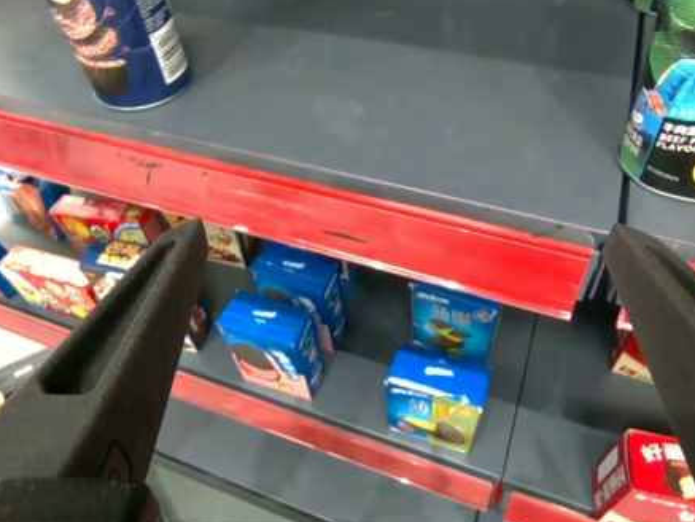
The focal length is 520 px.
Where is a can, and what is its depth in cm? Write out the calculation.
Position in the image: (108, 0)
Opposite edges: (72, 47), (166, 3)
Span in the image = sqrt((166 - 72)^2 + (47 - 3)^2) = 104 px
Physical span ≈ 6.1 cm
Distance from the camera = focal length * physical span / span in the image = 520 * 6.1 / 104 = 30.5 cm
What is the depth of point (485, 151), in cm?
29.1
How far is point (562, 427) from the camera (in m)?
0.578
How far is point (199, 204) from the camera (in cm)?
32.0
